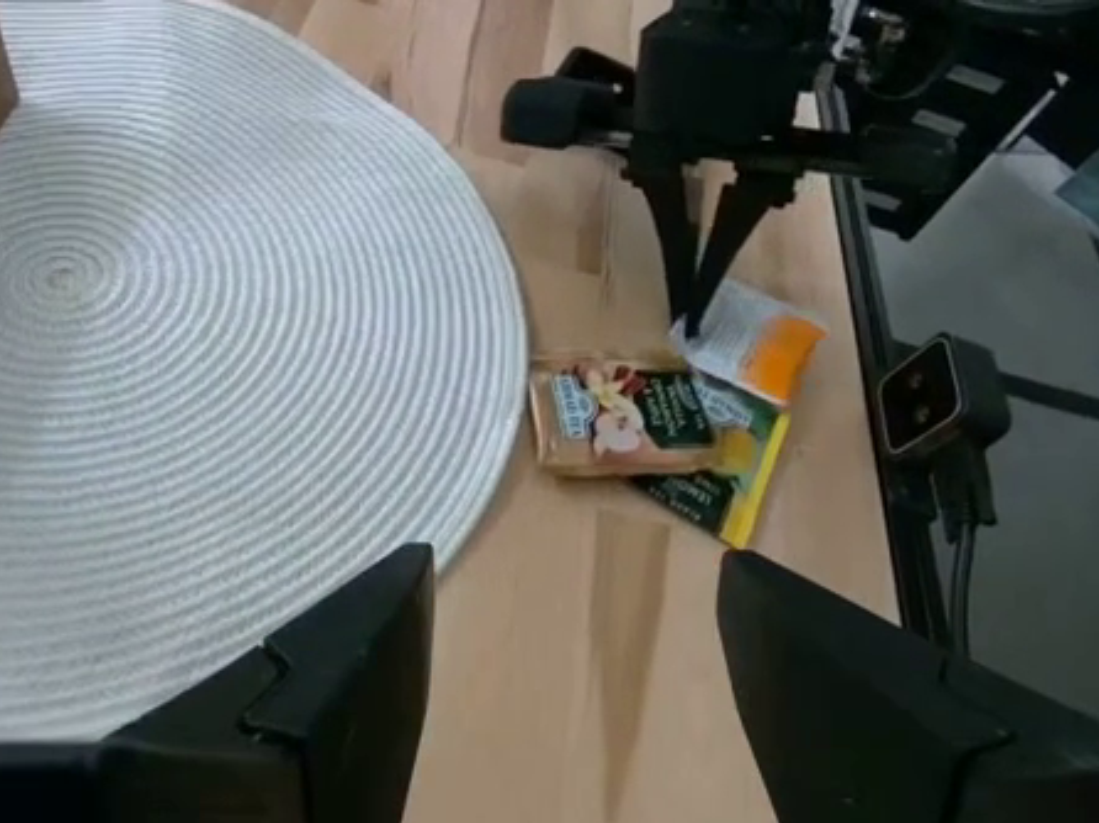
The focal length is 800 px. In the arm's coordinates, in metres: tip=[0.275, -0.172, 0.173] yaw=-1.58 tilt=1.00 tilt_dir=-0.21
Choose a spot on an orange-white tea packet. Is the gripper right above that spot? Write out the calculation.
Orange-white tea packet: pixel (752, 346)
Going straight down, the gripper lands at: (388, 821)
Error right in the picture ≈ 0.148 m
Error up in the picture ≈ 0.212 m
Picture right, in the arm's axes = (cos(yaw), sin(yaw)) = (cos(-1.58), sin(-1.58)) = (-0.009, -1.000)
Picture up, in the arm's axes = (-sin(yaw), cos(yaw)) = (1.000, -0.009)
Move = error right × picture right + error up × picture up = 0.148 × (-0.009, -1.000) + 0.212 × (1.000, -0.009) = (0.211, -0.150) m
New position = tip + move = (0.275, -0.172) + (0.211, -0.150) = (0.486, -0.322) m
Distance to move = √(0.211² + (-0.150)²) = 0.259 m
Lined up (within 0.02 m)? 0.259 ≥ 0.02, so no
